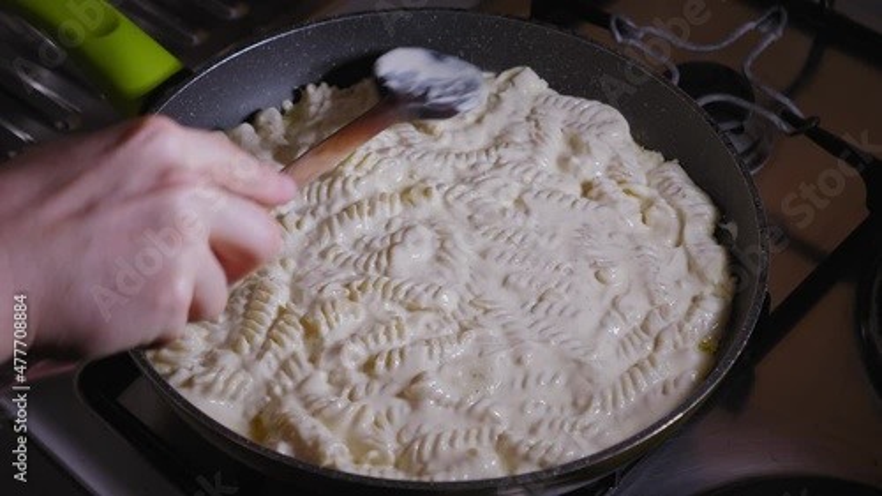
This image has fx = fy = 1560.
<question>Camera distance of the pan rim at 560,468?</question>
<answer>approx. 59.8 cm</answer>
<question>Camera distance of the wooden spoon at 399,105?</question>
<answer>approx. 73.0 cm</answer>
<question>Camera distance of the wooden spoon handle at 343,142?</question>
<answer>approx. 70.5 cm</answer>
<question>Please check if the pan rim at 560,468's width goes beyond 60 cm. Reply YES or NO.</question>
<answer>NO</answer>
